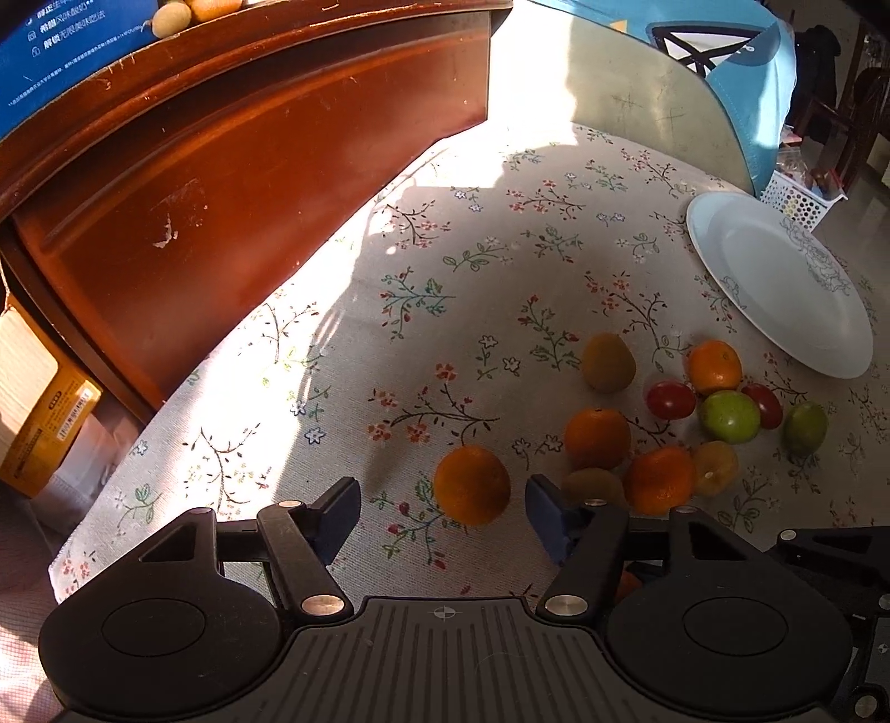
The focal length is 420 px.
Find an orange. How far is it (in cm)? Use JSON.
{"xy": [471, 493], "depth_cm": 14.7}
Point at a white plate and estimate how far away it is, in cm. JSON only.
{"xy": [779, 290], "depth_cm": 24.3}
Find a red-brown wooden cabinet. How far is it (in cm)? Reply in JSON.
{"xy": [223, 195], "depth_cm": 18.6}
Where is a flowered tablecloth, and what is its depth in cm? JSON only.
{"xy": [501, 267], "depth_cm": 25.5}
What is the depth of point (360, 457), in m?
0.185
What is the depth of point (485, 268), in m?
0.255
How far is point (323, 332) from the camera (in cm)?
22.6
